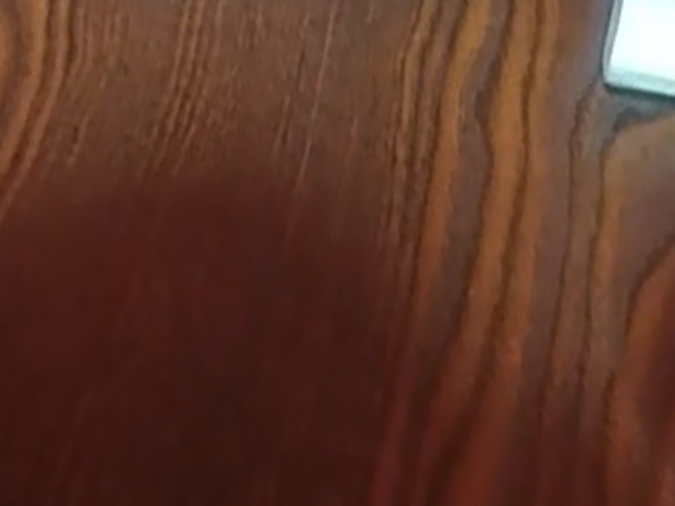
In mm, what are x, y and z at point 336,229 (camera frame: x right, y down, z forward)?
(0, -6, 300)

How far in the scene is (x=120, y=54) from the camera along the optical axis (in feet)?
1.10

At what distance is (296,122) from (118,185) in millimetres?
53

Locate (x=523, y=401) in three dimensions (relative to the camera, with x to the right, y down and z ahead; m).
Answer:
(0.044, 0.035, 0.270)

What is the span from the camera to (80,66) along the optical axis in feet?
1.08

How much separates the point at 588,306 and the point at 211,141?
115 millimetres

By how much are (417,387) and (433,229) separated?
0.164 ft

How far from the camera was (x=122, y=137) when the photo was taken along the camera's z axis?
31.9cm

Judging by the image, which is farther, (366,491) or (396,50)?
(396,50)

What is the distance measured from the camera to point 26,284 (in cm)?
28.9

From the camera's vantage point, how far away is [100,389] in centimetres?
26.9

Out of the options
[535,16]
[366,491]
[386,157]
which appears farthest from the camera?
[535,16]

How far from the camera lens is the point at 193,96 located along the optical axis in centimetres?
32.7

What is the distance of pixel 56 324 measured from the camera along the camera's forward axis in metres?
0.28

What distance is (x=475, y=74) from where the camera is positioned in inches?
13.04

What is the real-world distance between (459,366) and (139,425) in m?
0.08

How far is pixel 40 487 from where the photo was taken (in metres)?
0.25

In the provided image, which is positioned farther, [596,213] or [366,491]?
[596,213]

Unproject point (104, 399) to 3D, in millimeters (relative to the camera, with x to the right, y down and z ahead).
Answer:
(-55, 35, 267)

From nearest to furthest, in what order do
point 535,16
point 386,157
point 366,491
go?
point 366,491
point 386,157
point 535,16

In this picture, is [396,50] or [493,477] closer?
[493,477]

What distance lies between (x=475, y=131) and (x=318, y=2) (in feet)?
0.22
